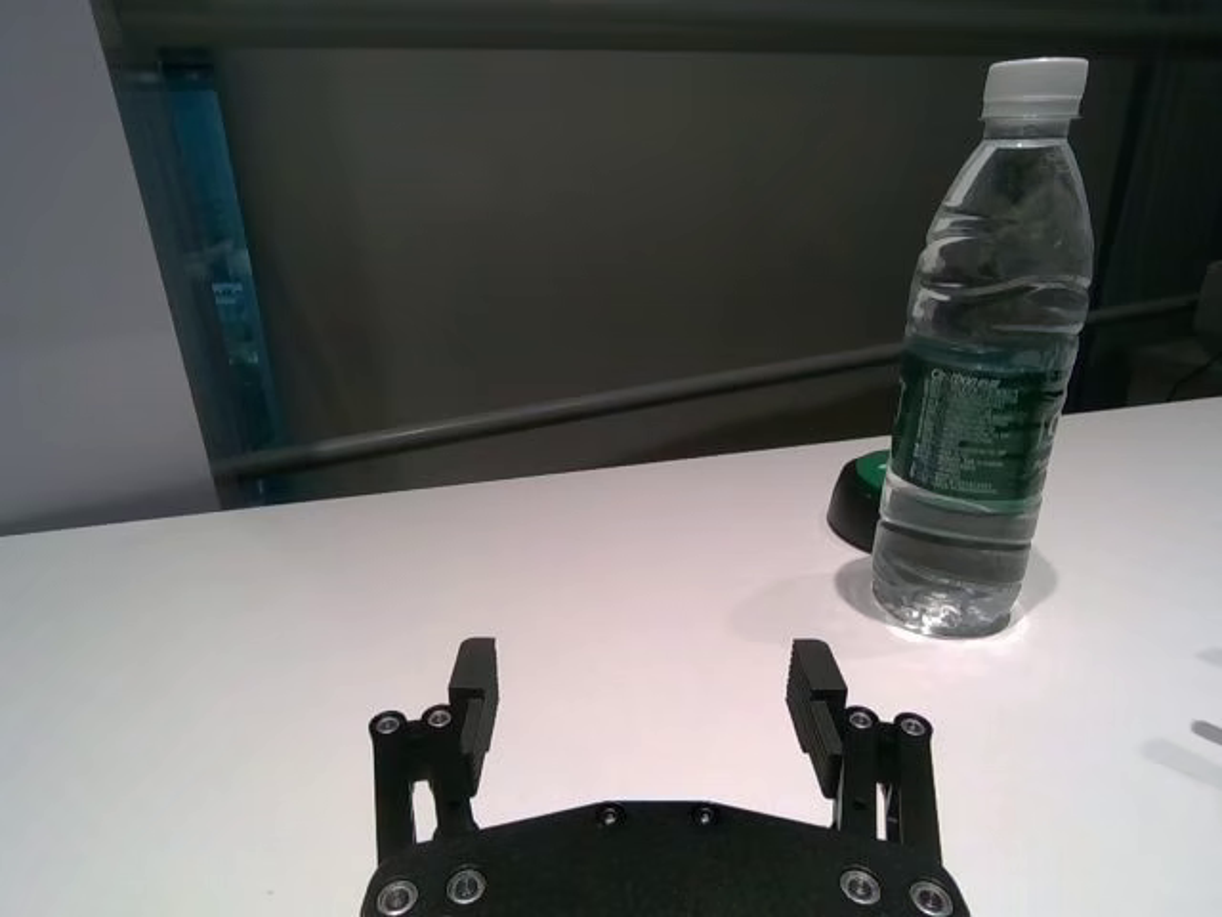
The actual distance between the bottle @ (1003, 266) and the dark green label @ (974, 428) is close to 59 mm.
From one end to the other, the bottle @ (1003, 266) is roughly 216 mm.
